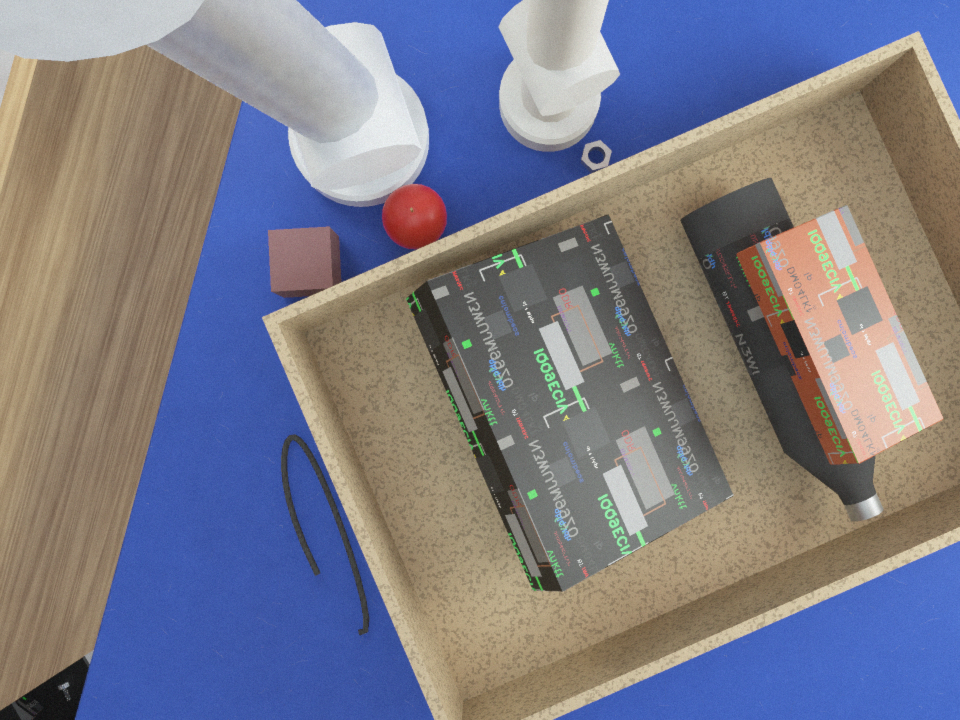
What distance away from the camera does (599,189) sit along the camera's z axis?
847mm

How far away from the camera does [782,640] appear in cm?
92.0

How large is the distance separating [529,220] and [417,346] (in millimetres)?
169

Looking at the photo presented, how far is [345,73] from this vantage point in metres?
0.713

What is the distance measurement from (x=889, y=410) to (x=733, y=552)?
208mm

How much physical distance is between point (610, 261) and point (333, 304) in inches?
9.76

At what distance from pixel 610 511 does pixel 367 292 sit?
282 mm

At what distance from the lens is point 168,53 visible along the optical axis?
0.544 m

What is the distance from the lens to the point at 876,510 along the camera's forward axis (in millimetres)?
862

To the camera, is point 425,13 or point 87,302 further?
point 87,302

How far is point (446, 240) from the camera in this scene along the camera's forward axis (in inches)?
32.09

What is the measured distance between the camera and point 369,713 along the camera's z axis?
921 mm

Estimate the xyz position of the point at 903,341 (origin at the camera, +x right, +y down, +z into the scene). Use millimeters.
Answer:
(352, -15, 811)

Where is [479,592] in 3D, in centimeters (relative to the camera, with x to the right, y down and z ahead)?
(0.0, 21.9, 92.1)

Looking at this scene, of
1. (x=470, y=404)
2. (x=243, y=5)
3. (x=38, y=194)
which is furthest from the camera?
(x=38, y=194)

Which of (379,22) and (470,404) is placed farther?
(379,22)

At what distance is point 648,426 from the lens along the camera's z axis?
851mm
